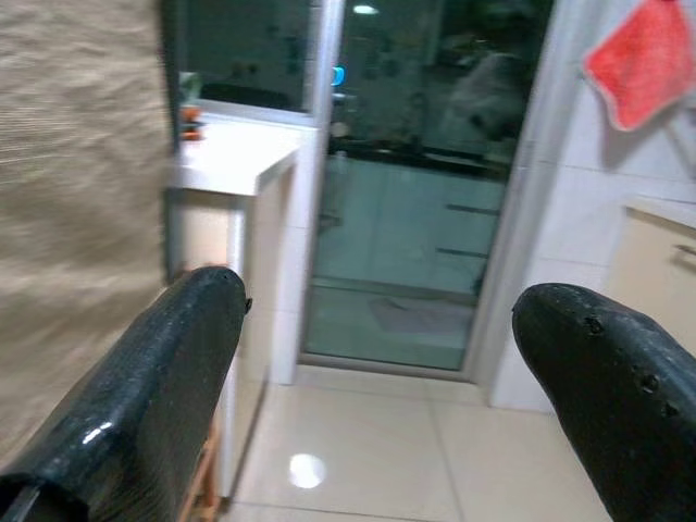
[request] What margin of depth does the spot at pixel (581, 133) have over the spot at pixel (84, 148)? (Unit: meters) Round it. Just the number.
[reply] 0.67
[request] The spot at pixel (275, 457) — depth? (Unit: meters) Round it. Just the number.
[reply] 1.07
[request] Camera-wise, the spot at pixel (610, 107) or the spot at pixel (101, 111), which is closer?
[reply] spot at pixel (101, 111)
[request] depth from camera for the spot at pixel (91, 52)
(Unit: meters) Round it. Just the number.
[reply] 0.32
